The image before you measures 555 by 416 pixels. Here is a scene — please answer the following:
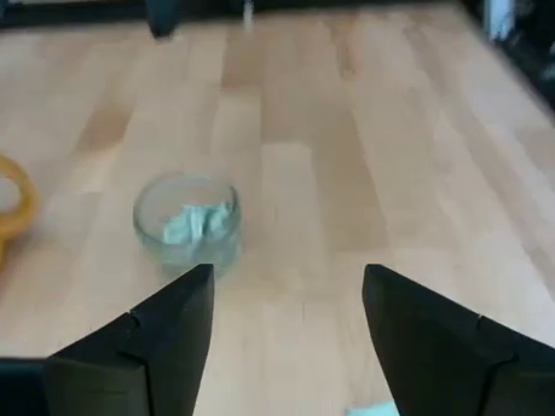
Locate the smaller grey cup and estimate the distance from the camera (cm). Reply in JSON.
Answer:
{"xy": [188, 219], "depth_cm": 26.5}

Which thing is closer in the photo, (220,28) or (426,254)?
(426,254)

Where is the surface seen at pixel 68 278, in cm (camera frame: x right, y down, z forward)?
(-15.9, 5.4, 28.2)

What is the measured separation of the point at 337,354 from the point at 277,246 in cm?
9.2

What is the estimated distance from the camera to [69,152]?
0.384 metres

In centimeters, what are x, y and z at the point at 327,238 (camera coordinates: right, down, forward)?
(3.8, 2.4, 31.0)

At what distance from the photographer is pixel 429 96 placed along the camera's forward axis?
44.6 centimetres

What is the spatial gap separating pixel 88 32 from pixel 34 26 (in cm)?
10.5

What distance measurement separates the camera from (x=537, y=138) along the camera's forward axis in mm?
395

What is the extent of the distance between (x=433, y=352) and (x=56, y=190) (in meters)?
0.362

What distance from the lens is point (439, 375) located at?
0.072 m

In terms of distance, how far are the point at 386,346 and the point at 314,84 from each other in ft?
1.362

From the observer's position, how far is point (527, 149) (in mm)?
385

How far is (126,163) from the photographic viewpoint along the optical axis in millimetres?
372

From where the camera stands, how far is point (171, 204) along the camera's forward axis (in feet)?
0.929

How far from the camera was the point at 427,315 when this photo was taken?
7.6cm

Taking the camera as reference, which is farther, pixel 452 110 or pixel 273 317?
pixel 452 110

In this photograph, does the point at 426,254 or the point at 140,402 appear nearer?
the point at 140,402
